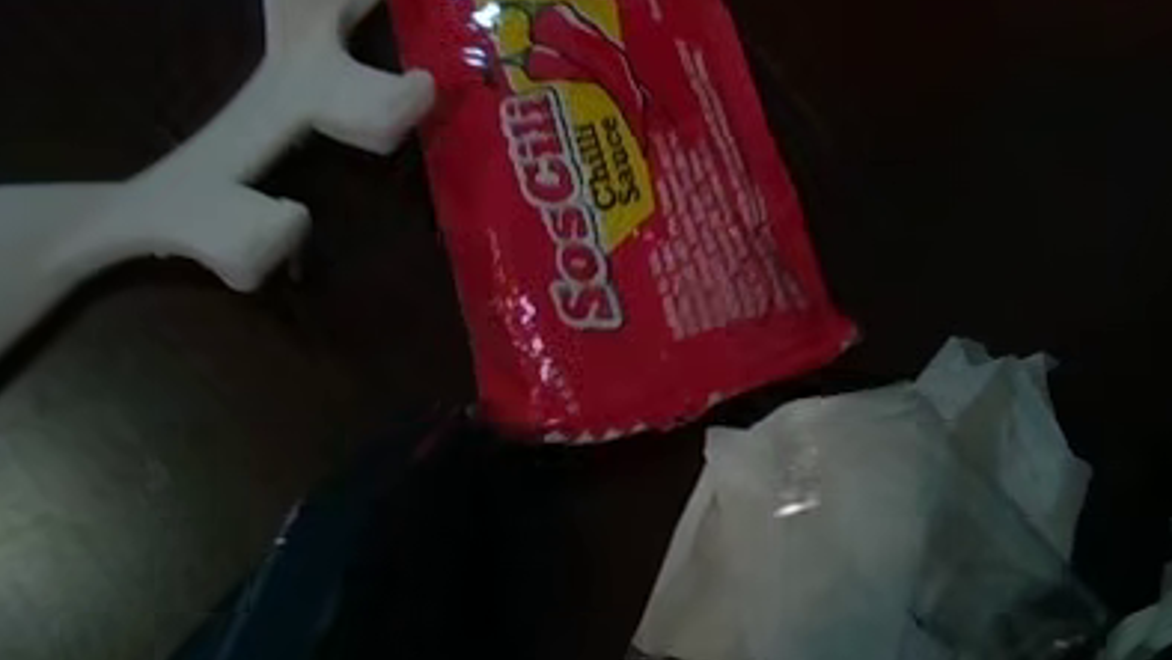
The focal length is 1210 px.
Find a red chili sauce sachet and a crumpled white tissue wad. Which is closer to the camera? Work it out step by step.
Red chili sauce sachet: at (611, 165), depth ≈ 11.5 cm
Crumpled white tissue wad: at (879, 545), depth ≈ 9.3 cm
Comparison: 9.3 < 11.5
Closer to the camera: crumpled white tissue wad
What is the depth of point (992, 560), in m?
0.093
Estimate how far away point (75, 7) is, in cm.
13.1
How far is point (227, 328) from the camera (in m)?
0.113
